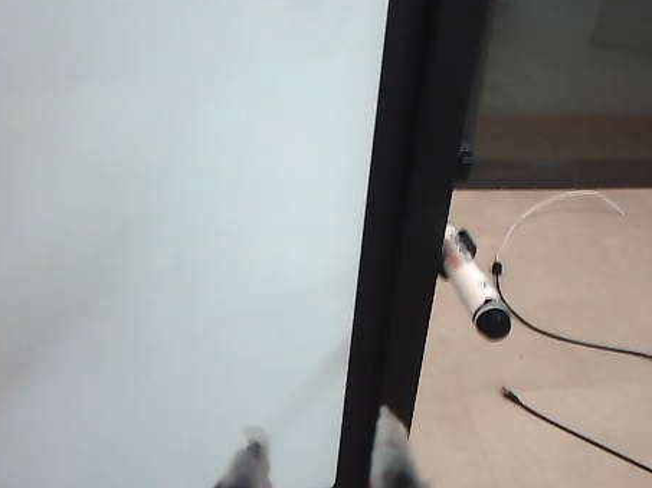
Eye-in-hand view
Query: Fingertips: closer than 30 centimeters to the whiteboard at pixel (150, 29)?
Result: yes
